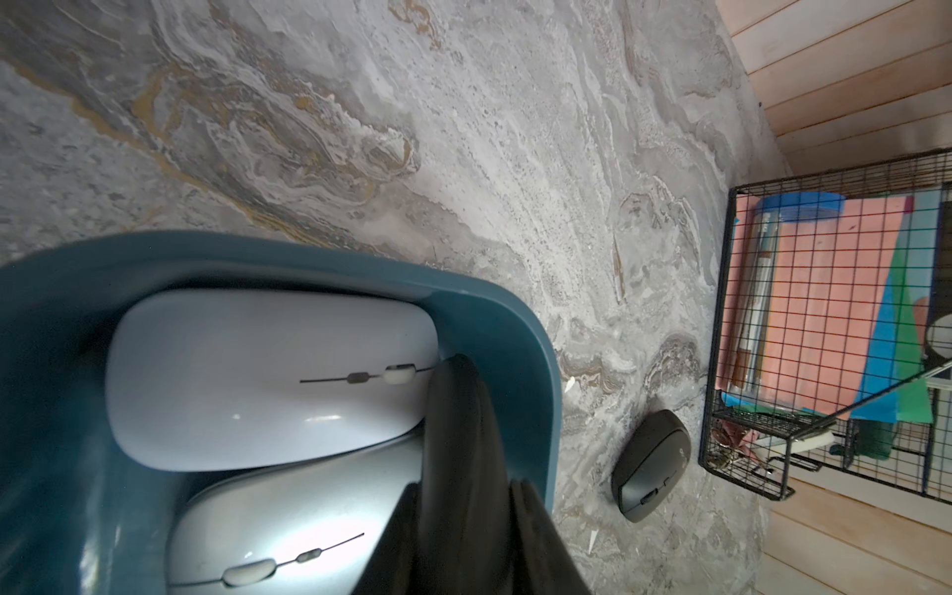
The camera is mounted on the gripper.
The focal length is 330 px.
<question>With respect to the image's vertical axis, is the dark teal storage box at (87, 509) displaced down or up from the mouse?</question>
<answer>down</answer>
<question>Looking at the picture, would you say the mouse is left or right of the dark teal storage box at (87, 509)?</question>
<answer>right</answer>
